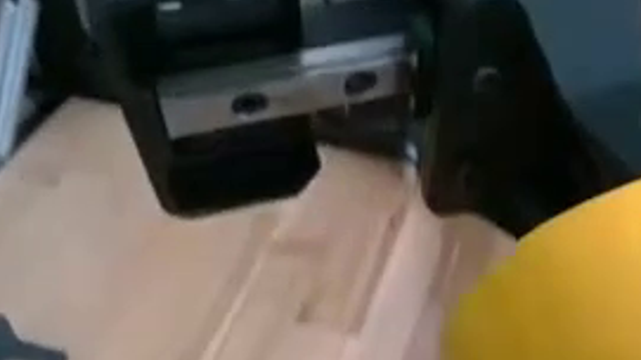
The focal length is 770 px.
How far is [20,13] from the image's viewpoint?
0.648m

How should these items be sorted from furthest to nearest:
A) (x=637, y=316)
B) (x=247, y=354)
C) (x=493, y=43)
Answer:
(x=247, y=354), (x=493, y=43), (x=637, y=316)

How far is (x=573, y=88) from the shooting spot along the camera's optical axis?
0.119 m

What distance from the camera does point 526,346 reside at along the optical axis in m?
0.091

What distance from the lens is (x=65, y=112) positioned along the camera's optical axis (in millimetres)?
702

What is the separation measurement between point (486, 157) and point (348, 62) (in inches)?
1.19

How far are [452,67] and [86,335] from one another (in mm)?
431

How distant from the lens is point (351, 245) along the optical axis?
558 millimetres

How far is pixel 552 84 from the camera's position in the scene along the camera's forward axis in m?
0.121

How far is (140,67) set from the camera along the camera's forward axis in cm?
13.0

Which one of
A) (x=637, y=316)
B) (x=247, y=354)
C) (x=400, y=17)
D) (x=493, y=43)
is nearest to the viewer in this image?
(x=637, y=316)

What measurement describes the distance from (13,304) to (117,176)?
0.459 feet

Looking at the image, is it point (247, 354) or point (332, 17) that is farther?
point (247, 354)

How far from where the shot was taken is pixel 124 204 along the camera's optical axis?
1.980 feet

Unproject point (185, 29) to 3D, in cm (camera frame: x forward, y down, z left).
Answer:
(12.7, -2.3, 2.1)

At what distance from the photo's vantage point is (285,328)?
49.9cm

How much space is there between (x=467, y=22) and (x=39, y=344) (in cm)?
41.0

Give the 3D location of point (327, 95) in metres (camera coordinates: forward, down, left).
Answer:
(0.142, -0.015, -0.002)

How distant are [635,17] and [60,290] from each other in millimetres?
481

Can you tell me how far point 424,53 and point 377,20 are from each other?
0.049 feet

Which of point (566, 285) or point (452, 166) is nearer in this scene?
point (566, 285)

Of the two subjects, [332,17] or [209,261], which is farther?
[209,261]

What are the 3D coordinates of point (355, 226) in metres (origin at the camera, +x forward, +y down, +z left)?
(0.574, 0.035, -0.028)
